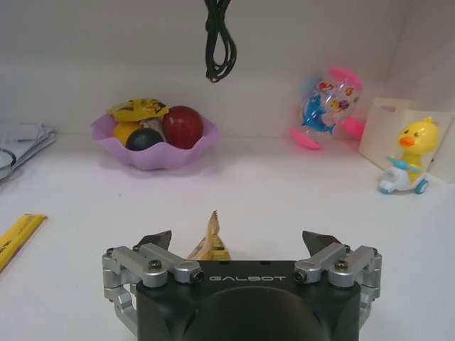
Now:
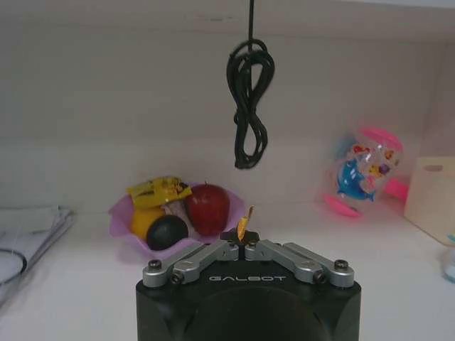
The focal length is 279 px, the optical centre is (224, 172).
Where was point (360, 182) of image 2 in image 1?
[321, 116]
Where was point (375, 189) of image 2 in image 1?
[334, 123]
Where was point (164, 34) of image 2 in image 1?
out of view
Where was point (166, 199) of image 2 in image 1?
[145, 116]
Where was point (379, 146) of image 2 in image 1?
[342, 85]
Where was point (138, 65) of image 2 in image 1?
out of view
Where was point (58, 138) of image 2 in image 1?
[40, 55]
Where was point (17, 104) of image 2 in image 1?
out of view
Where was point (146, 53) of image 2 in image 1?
out of view
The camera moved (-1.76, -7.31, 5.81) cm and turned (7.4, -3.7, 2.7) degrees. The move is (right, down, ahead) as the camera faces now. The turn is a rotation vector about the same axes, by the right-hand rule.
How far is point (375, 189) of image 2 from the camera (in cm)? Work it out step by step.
In image 1: (334, 123)
Lens distortion: small
Corrected for the turn = (334, 123) rotated by (-7.4, 3.7, -2.7) degrees = (352, 153)
Shift in y = 153 - 189 = -36 px
Pixels from centre = 153 - 172 = -19 px
Depth = (focal length * move down - pixels from centre * move ahead) / shift = (279 * (-7.31) - (-19) * 5.81) / (-36) = (-2039.49 - (-110.39)) / (-36) = -1929.1 / (-36) = 53.6 cm
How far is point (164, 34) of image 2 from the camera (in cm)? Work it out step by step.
In image 1: out of view, so can't triangulate
Depth ~ 47.4 cm
